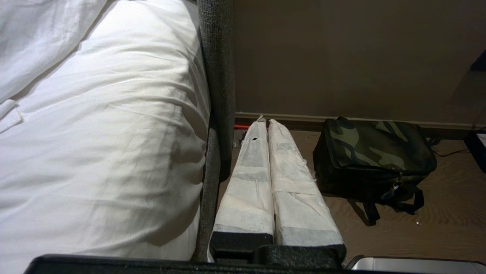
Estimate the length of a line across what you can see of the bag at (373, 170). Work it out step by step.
Physical size ≈ 33.5 cm
Opposite edges: (369, 224), (377, 121)
Apparent size = √((377 − 369)² + (224 − 121)²) = 103 px
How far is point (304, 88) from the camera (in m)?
0.858
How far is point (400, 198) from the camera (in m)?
0.796
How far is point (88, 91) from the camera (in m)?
0.302
